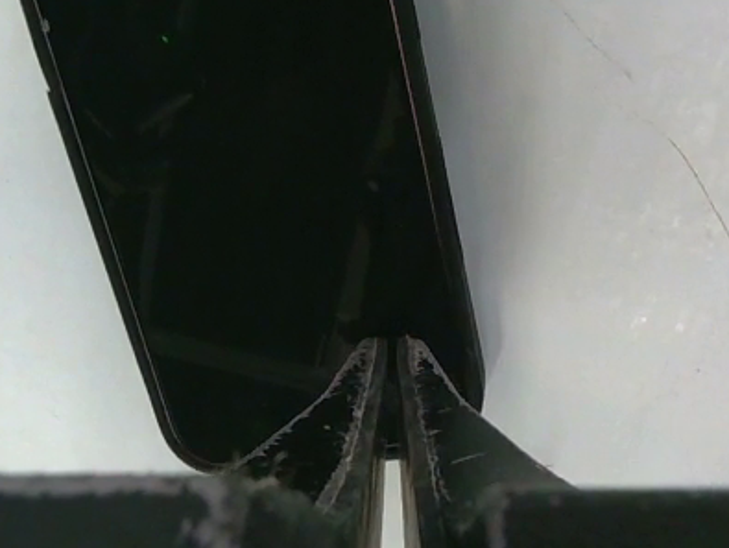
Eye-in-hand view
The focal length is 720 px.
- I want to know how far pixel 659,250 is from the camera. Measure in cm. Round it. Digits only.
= 14
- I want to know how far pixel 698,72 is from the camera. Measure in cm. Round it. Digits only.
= 13
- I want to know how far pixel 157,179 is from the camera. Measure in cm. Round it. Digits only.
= 15
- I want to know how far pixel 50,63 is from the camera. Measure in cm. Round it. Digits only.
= 15
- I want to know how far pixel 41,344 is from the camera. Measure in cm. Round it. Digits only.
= 18
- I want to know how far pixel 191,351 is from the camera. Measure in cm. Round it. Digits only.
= 16
